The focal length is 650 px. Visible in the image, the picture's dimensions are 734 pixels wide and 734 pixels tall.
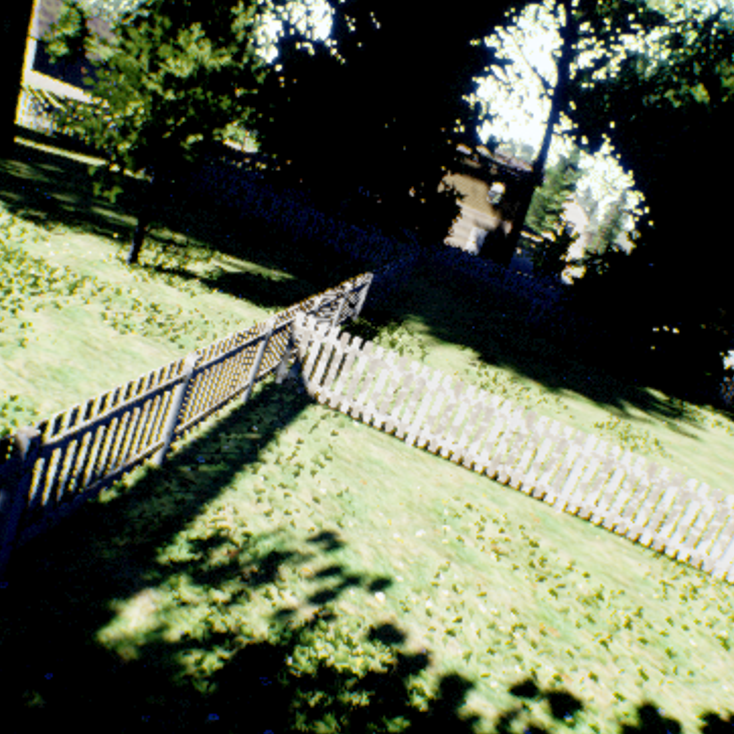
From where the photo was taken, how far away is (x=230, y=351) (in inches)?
317

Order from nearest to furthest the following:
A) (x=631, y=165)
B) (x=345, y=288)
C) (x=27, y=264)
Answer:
(x=27, y=264)
(x=345, y=288)
(x=631, y=165)

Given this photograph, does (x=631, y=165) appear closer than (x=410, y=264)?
No

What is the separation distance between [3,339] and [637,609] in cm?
883

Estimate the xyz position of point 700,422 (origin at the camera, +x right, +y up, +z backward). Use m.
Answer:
(10.91, -1.79, -21.24)

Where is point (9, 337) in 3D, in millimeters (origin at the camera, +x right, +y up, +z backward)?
(-4822, 412, -8789)

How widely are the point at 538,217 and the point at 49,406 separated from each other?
73.8m

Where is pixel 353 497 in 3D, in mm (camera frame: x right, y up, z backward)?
(-160, -1613, -8195)

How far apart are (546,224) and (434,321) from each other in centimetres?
5886

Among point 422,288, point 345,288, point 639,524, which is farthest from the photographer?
point 422,288

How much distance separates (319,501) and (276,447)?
4.17 feet

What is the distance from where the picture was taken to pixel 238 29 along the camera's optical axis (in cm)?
1231

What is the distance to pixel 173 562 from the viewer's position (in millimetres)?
5868

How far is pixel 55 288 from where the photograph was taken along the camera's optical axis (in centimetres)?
1100

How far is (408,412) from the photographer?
10247 mm

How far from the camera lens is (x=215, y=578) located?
5869 millimetres

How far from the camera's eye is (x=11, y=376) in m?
7.87

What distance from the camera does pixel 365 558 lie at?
7.07 metres

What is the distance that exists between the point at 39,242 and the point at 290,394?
22.2 feet

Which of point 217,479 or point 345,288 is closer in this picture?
point 217,479

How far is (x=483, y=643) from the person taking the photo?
21.2 feet

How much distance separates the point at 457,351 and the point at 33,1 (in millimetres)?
17319
